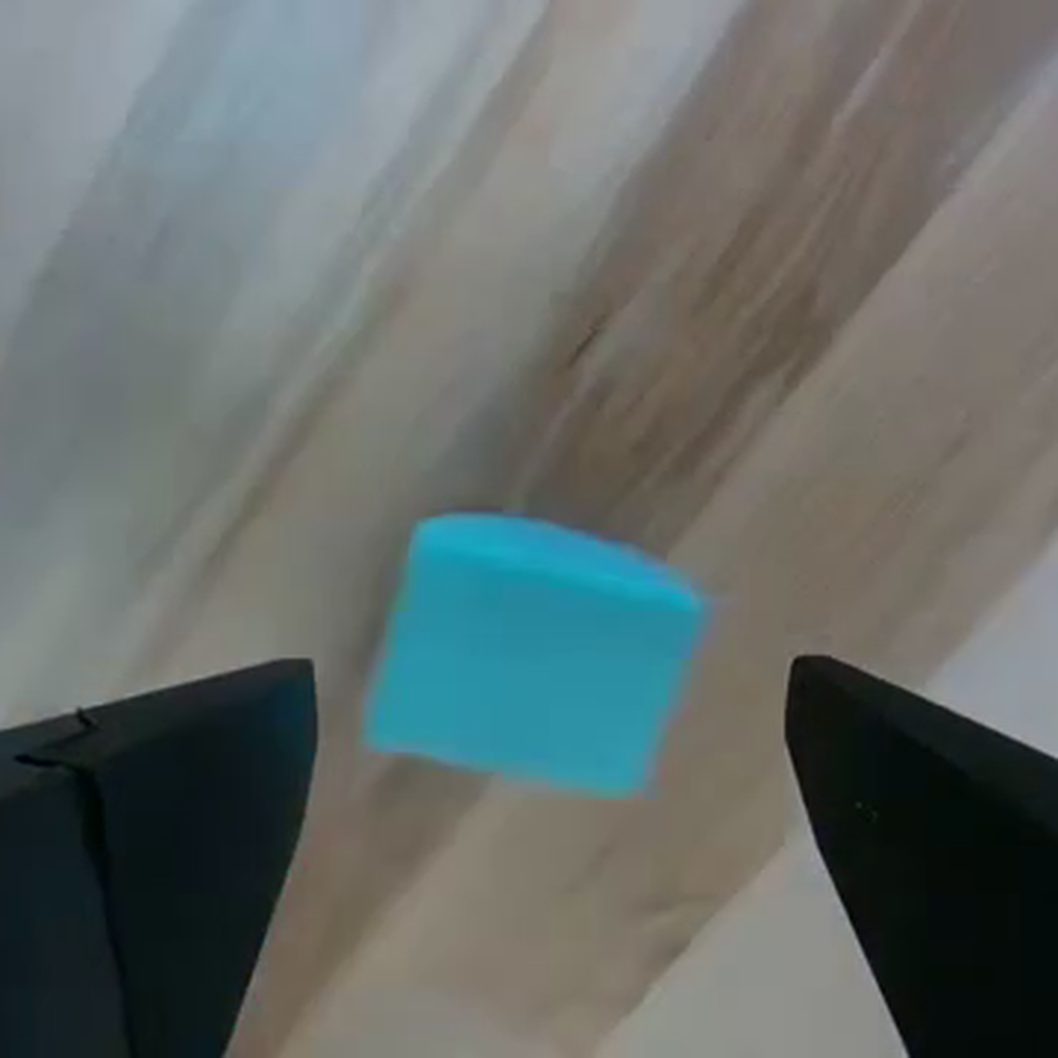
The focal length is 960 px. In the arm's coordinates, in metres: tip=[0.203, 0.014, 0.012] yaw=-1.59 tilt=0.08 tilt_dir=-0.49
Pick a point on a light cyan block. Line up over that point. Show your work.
Light cyan block: at (536, 653)
Where the gripper would land: (546, 678)
Offset right in the image ≈ -0.001 m
Offset up in the image ≈ 0.003 m
Image right, in the arm's axes = (cos(yaw), sin(yaw)) = (cos(-1.59), sin(-1.59)) = (-0.019, -1.000)
Image up, in the arm's axes = (-sin(yaw), cos(yaw)) = (1.000, -0.019)
Move = offset right × image right + offset up × image up = -0.001 × (-0.019, -1.000) + 0.003 × (1.000, -0.019) = (0.003, 0.001) m
Target = tip + move = (0.203, 0.014) + (0.003, 0.001) = (0.206, 0.015) m
Distance to move = √(0.003² + 0.001²) = 0.003 m
Lined up before the move (within 0.02 m)? 0.003 < 0.02, so yes
